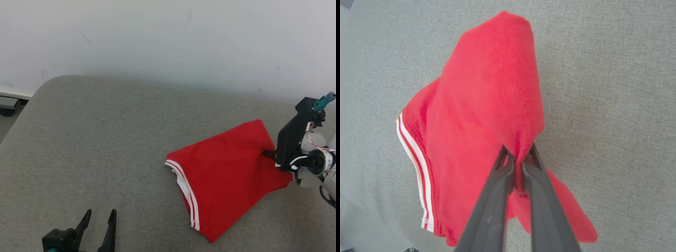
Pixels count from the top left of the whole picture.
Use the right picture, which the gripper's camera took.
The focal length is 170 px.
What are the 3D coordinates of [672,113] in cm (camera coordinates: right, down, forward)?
(14.8, -1.1, 13.9)

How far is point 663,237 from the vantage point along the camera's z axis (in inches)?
5.40

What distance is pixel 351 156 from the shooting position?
1.097 feet

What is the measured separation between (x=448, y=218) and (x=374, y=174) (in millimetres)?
184

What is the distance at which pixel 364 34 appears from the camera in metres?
0.343

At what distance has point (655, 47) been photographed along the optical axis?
0.150 m

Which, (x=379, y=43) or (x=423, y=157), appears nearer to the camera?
(x=423, y=157)

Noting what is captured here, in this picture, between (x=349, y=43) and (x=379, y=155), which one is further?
(x=349, y=43)

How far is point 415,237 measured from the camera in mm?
266

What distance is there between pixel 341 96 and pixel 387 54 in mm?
159

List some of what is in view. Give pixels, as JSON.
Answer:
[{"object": "garment", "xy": [482, 104]}]

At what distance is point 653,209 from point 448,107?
0.204m

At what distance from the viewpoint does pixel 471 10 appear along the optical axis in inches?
9.45

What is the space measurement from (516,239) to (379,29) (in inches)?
16.17

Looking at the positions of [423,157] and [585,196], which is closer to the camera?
[585,196]

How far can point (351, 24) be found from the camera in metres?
0.383

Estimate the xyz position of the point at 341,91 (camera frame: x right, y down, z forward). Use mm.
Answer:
(-336, -70, 362)

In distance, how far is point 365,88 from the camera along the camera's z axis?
1.037 feet
